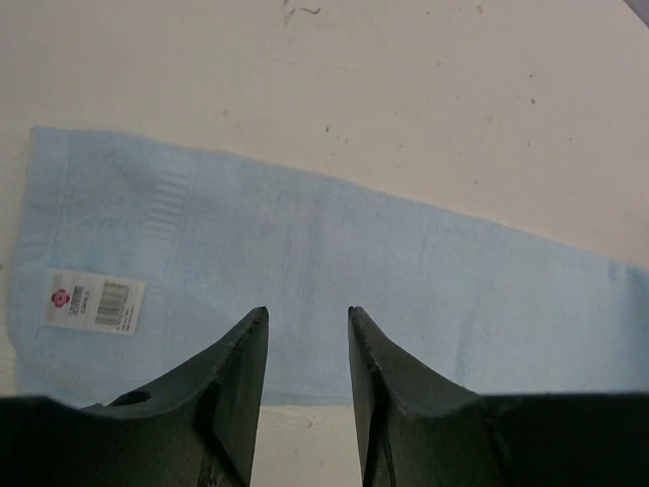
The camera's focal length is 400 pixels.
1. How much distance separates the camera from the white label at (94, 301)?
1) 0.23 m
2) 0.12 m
1)
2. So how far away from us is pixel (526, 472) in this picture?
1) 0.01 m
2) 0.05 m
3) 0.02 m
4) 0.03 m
4)
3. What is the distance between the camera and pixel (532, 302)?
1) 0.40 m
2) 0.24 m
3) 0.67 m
1)
